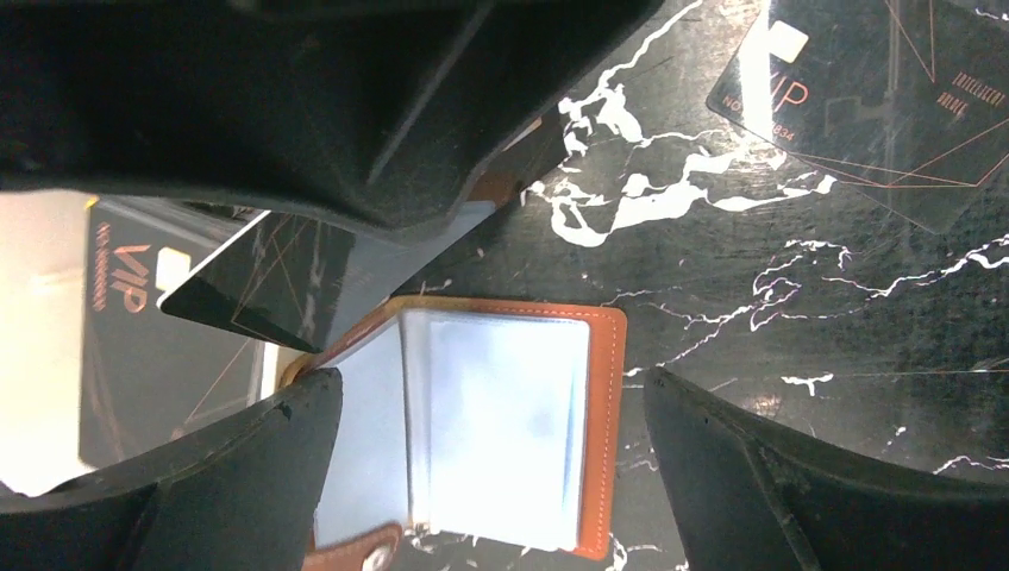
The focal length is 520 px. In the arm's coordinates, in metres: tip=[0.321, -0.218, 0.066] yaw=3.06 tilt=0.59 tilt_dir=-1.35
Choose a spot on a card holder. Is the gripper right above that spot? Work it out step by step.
Card holder: at (474, 451)
Spot straight below the gripper: (514, 297)
Error right in the picture ≈ -0.016 m
Error up in the picture ≈ -0.071 m
Picture right, in the arm's axes = (cos(yaw), sin(yaw)) = (cos(3.06), sin(3.06)) = (-0.997, 0.082)
Picture up, in the arm's axes = (-sin(yaw), cos(yaw)) = (-0.082, -0.997)
Move = error right × picture right + error up × picture up = -0.016 × (-0.997, 0.082) + (-0.071) × (-0.082, -0.997) = (0.022, 0.069) m
New position = tip + move = (0.321, -0.218) + (0.022, 0.069) = (0.343, -0.149) m
Distance to move = √(0.022² + 0.069²) = 0.072 m
Lined up (within 0.02 m)? 0.072 ≥ 0.02, so no
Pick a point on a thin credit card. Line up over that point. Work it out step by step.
Thin credit card: at (863, 82)
Spot straight below the gripper: (514, 297)
Error right in the picture ≈ 0.105 m
Error up in the picture ≈ 0.075 m
Picture right, in the arm's axes = (cos(yaw), sin(yaw)) = (cos(3.06), sin(3.06)) = (-0.997, 0.082)
Picture up, in the arm's axes = (-sin(yaw), cos(yaw)) = (-0.082, -0.997)
Move = error right × picture right + error up × picture up = 0.105 × (-0.997, 0.082) + 0.075 × (-0.082, -0.997) = (-0.111, -0.066) m
New position = tip + move = (0.321, -0.218) + (-0.111, -0.066) = (0.210, -0.284) m
Distance to move = √((-0.111)² + (-0.066)²) = 0.129 m
Already lined up (within 0.02 m)? 0.129 ≥ 0.02, so no
